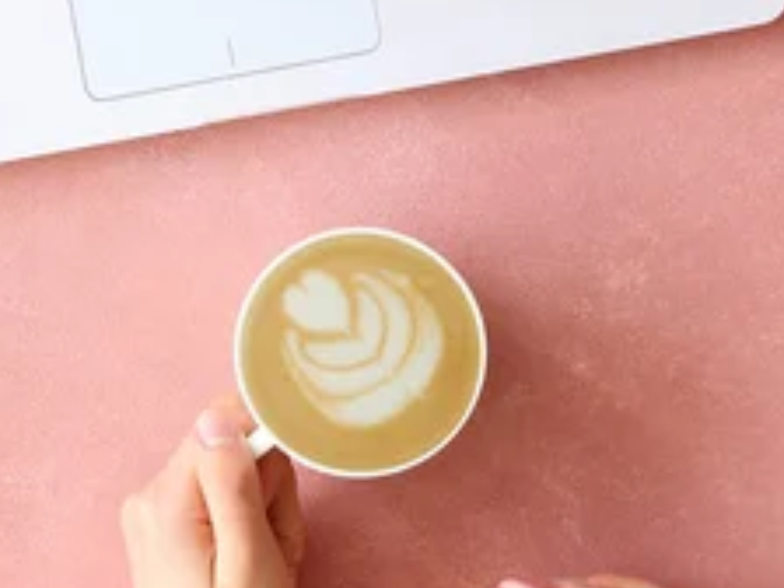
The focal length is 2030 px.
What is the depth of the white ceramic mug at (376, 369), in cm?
87.6
